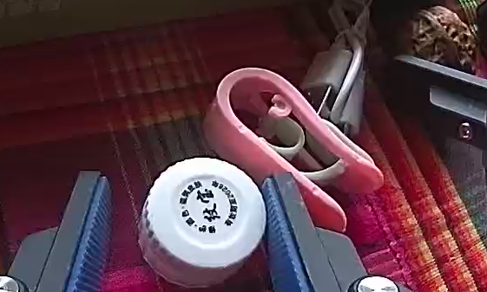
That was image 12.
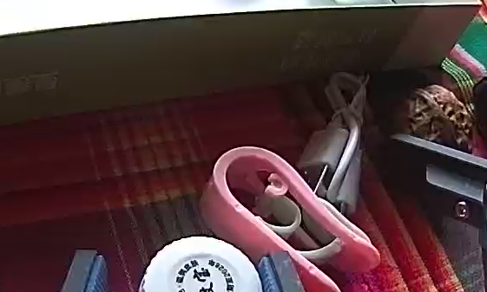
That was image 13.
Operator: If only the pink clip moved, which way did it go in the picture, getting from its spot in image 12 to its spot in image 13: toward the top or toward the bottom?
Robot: toward the bottom
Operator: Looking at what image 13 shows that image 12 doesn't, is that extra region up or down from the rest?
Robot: up
